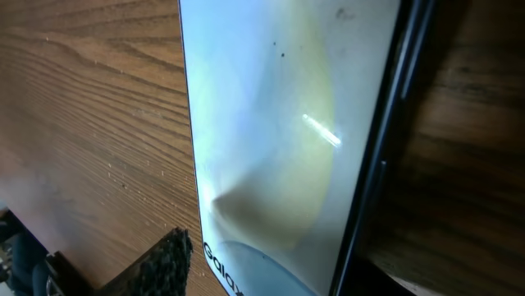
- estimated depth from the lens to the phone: 6.5 centimetres.
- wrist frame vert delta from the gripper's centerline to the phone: Up by 6.2 centimetres.
